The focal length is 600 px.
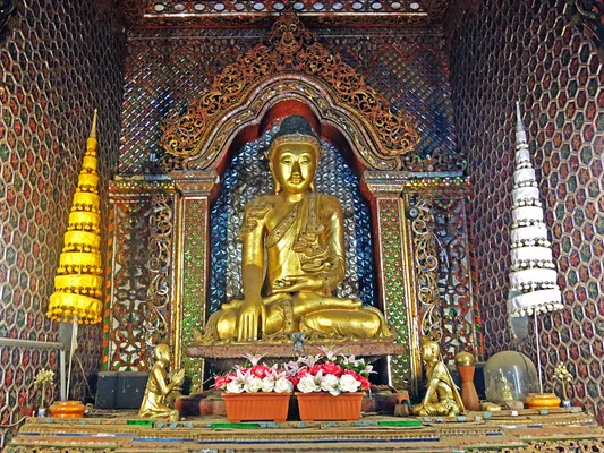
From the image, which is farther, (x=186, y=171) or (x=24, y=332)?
(x=186, y=171)

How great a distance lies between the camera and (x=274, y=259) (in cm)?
552

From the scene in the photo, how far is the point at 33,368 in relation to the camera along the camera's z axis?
4043 mm

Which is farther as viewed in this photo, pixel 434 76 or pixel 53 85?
pixel 434 76

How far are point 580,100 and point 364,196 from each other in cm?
242

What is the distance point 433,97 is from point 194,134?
8.54 ft

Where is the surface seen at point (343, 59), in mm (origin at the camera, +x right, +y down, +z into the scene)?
(454, -1813, 6505)

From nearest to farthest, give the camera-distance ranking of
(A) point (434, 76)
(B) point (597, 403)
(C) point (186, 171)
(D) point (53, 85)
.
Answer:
(B) point (597, 403)
(D) point (53, 85)
(C) point (186, 171)
(A) point (434, 76)

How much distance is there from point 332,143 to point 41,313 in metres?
3.29

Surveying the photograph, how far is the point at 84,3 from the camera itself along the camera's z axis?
529cm

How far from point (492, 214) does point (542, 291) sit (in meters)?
1.35

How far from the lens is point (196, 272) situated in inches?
209

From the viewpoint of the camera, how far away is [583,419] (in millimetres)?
3617

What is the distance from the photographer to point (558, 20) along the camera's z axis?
4.20 metres

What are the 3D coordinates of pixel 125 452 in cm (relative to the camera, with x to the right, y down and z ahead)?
(-94, 121, 317)

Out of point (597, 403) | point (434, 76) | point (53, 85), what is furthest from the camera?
point (434, 76)

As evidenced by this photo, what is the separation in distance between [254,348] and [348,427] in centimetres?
134

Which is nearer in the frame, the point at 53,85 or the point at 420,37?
the point at 53,85

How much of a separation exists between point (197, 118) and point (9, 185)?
2150mm

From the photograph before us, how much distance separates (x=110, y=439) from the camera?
341 cm

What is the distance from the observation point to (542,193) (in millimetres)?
4493

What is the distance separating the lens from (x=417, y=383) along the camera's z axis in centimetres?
511

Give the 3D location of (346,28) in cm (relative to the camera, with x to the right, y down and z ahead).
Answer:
(49, -218, 663)
